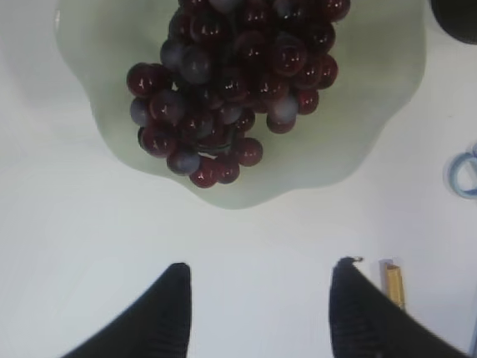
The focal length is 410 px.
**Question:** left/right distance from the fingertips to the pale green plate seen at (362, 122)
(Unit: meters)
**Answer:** 0.067 meters to the right

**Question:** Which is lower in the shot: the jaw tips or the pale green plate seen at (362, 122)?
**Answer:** the jaw tips

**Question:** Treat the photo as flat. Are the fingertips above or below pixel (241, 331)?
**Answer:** above

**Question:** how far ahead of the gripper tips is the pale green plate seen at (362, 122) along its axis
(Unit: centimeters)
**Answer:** 16.2 centimeters

